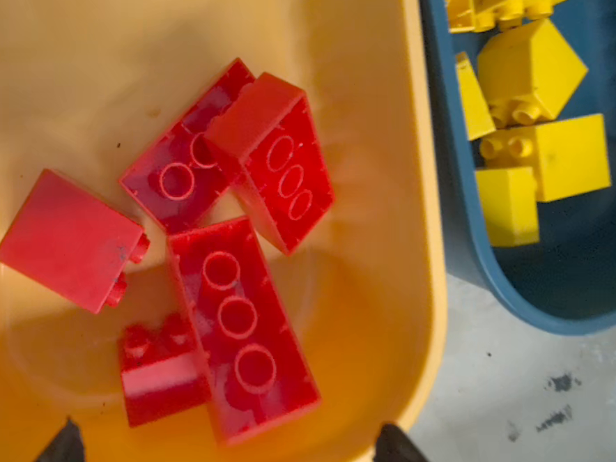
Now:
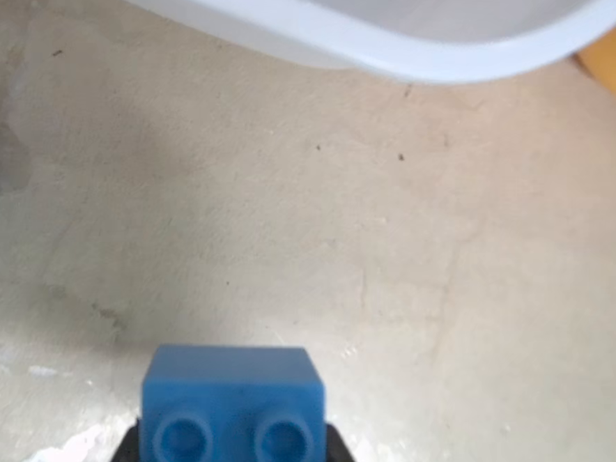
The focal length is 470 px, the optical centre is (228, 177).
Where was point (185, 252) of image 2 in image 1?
out of view
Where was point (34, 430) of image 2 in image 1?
out of view
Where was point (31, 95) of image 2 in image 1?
out of view
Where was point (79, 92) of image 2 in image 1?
out of view
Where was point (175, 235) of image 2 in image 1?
out of view
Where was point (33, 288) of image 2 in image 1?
out of view
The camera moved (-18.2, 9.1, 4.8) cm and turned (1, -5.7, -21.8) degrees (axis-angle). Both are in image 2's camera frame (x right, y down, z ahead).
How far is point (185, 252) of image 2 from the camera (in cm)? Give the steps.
Same point in image 1: out of view, so can't triangulate
Depth by eye: about 13.5 cm
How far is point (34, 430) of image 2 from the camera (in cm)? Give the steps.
Same point in image 1: out of view, so can't triangulate
Depth by eye: about 13.1 cm
